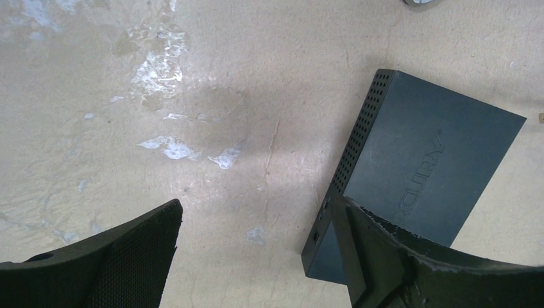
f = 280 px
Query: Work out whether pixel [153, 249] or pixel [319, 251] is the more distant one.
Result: pixel [319, 251]
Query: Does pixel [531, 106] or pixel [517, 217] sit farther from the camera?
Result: pixel [517, 217]
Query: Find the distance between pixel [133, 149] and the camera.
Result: about 8 inches
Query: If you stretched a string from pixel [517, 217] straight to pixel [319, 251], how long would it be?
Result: about 7 inches
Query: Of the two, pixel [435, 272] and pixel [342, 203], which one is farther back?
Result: pixel [342, 203]
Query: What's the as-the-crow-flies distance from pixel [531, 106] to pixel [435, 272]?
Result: about 9 inches
